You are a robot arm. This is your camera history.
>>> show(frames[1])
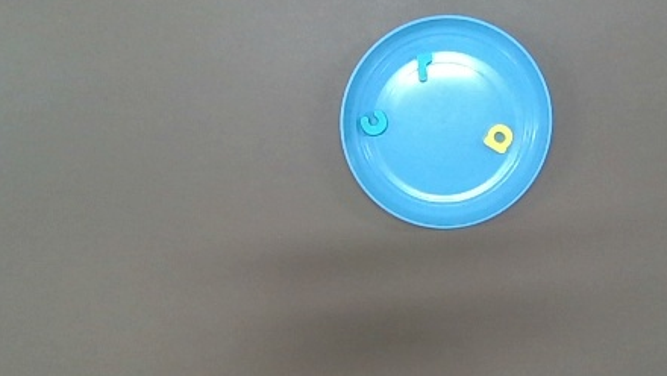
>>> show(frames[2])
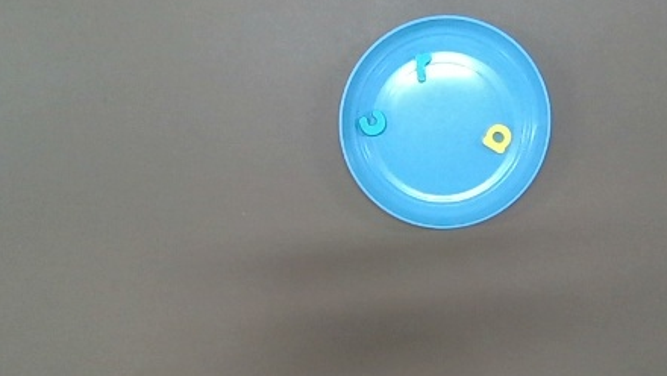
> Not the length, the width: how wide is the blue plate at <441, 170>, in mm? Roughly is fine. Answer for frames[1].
198 millimeters
